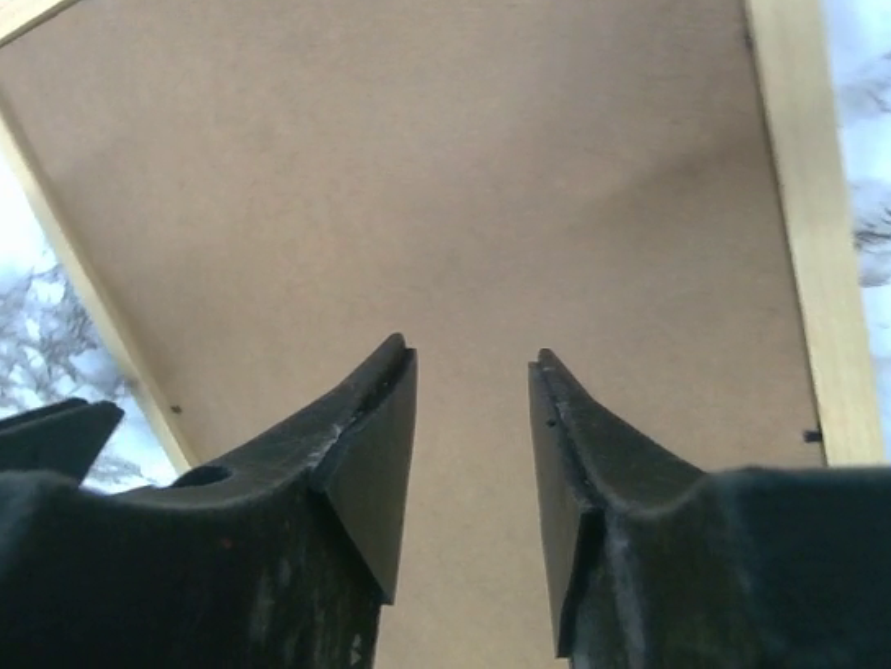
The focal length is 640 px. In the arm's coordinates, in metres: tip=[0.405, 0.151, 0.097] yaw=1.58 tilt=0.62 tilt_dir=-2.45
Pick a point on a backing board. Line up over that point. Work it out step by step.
Backing board: at (452, 116)
Going straight down, the gripper lands at: (577, 252)
Offset right in the picture ≈ -0.044 m
Offset up in the picture ≈ 0.043 m
Picture right, in the arm's axes = (cos(yaw), sin(yaw)) = (cos(1.58), sin(1.58)) = (-0.009, 1.000)
Picture up, in the arm's axes = (-sin(yaw), cos(yaw)) = (-1.000, -0.009)
Move = offset right * picture right + offset up * picture up = -0.044 * (-0.009, 1.000) + 0.043 * (-1.000, -0.009) = (-0.043, -0.044) m
Goal = tip + move = (0.405, 0.151) + (-0.043, -0.044) = (0.362, 0.107) m
Distance to move = sqrt((-0.043)^2 + (-0.044)^2) = 0.062 m
Lined up already (within 0.02 m)? 0.062 >= 0.02, so no
